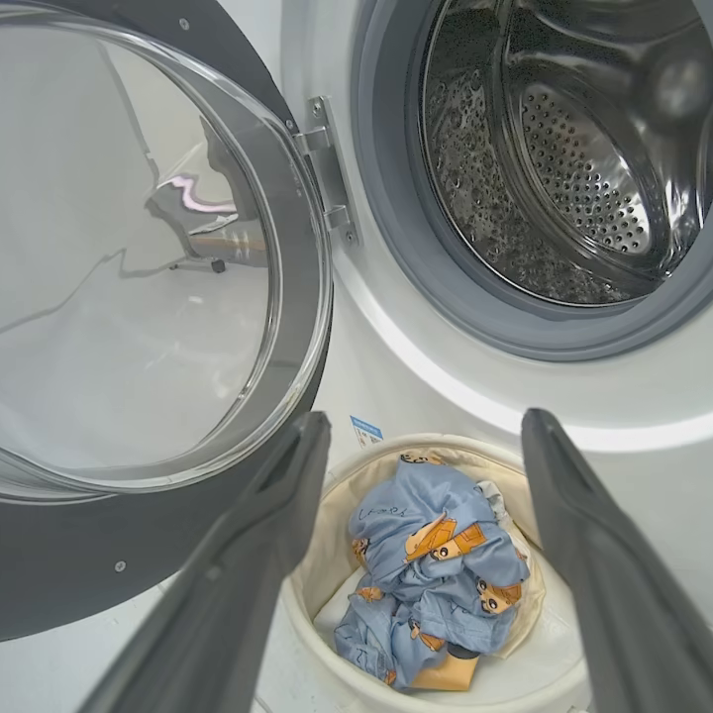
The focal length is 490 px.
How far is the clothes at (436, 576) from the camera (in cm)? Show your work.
Real size ≈ 14.4 cm
Edges: (363, 567), (526, 589)
Size in pixels = √((526 - 363)² + (589 - 567)²) = 164 px
Depth = focal length · real size / size in pixels = 490 · 14.4 / 164 = 43.0 cm
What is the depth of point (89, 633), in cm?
62.1
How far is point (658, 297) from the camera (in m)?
0.322
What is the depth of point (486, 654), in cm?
38.8
